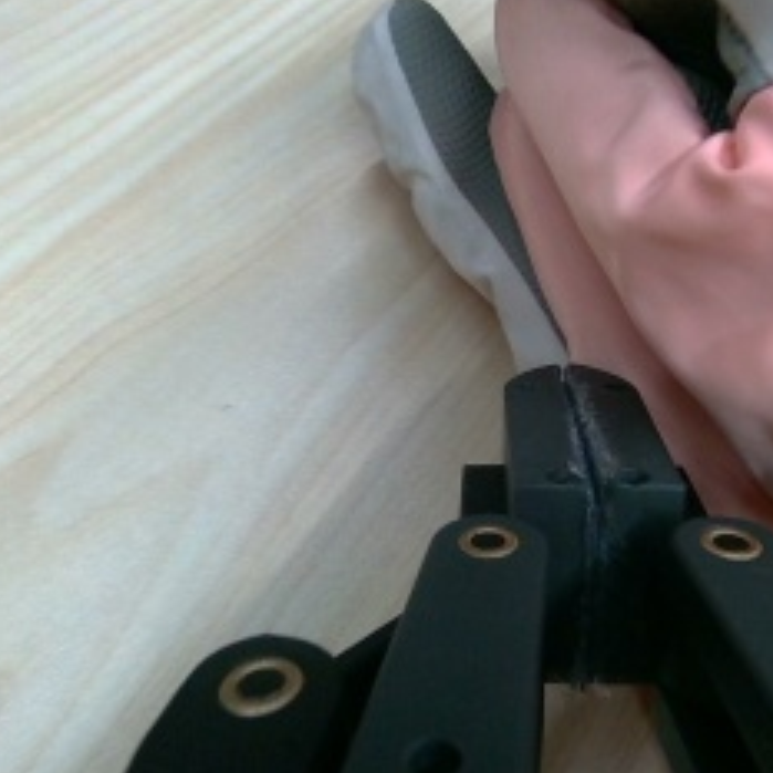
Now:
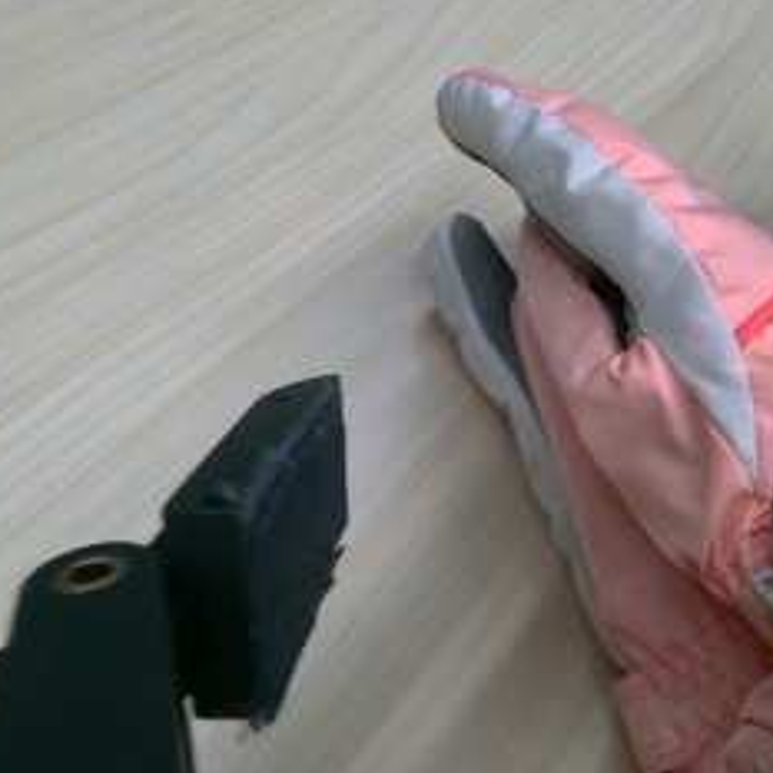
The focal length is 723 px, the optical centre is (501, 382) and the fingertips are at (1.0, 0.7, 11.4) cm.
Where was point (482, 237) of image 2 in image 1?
[439, 27]
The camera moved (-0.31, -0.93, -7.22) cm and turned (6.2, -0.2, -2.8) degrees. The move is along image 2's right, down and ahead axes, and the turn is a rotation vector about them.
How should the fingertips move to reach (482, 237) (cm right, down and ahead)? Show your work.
Same point in image 1: (439, 27)
Lens distortion: small
With the camera's turn undone = (439, 27) rotated by (-6.2, 0.2, 2.8) degrees = (459, 117)
Parallax in y = 117 − 237 = -120 px
Pixels from centre = 117 − 382 = -265 px
Depth = (focal length × move down − pixels from centre × move ahead) ÷ parallax = (723 × (-0.93) − (-265) × (-7.22)) ÷ (-120) = (-672.39 − 1913.3) ÷ (-120) = -2585.69 ÷ (-120) = 21.5 cm
Right of the camera = (x − centre x) × depth ÷ focal length = (482 − 501) × 21.5 ÷ 723 = -0.6 cm
Down from the camera = (y − centre y) × depth ÷ focal length = (237 − 382) × 21.5 ÷ 723 = -4.3 cm
Offset = (right, down, depth) − fingertips = (-0.6, -4.3, 21.5) − (1.0, 0.7, 11.4) = (-1.6, -5.0, 10.1) cm
Is that point where the fingertips would close? no
